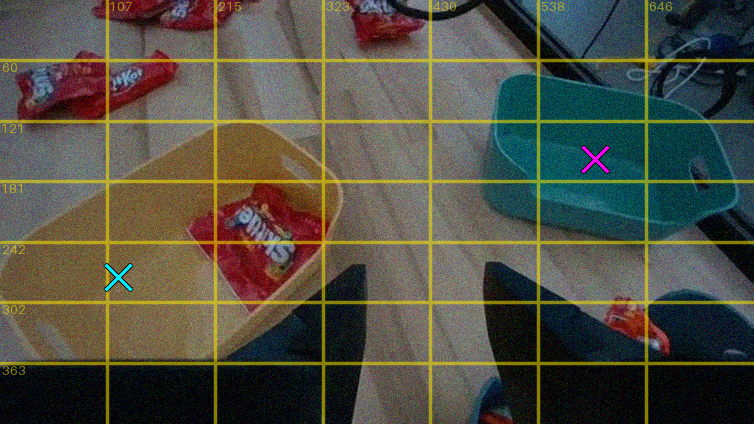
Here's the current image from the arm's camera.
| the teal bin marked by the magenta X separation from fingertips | 0.281 m |
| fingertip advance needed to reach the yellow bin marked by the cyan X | 0.111 m |
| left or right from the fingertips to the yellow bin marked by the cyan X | Left |
